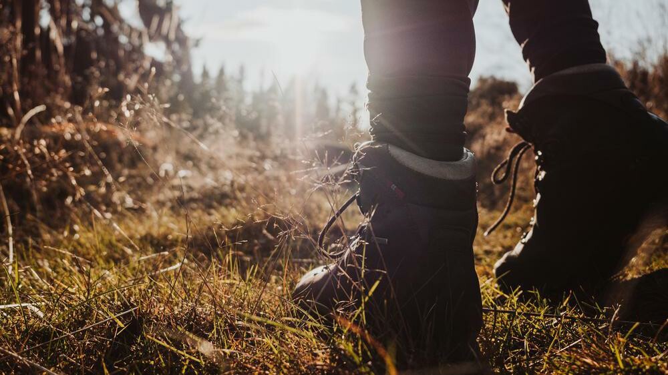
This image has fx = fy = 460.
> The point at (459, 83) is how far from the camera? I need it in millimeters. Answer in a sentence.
The camera is separated from the point at (459, 83) by 454 mm.
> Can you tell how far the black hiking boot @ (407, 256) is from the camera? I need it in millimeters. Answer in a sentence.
Looking through the camera, the black hiking boot @ (407, 256) is about 438 mm away.
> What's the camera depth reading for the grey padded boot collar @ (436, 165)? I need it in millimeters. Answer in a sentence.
In camera coordinates, the grey padded boot collar @ (436, 165) has a depth of 441 mm.
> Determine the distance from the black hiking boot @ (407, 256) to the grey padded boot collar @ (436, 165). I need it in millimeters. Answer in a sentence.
As the crow flies, the black hiking boot @ (407, 256) to the grey padded boot collar @ (436, 165) is 92 mm.
